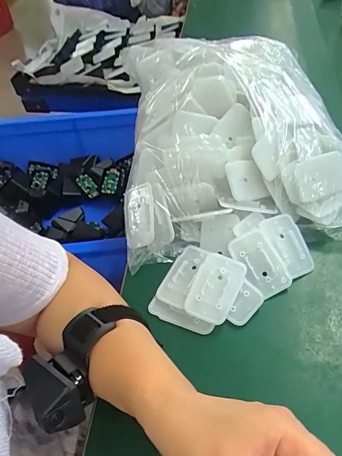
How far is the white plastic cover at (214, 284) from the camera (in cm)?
34.5
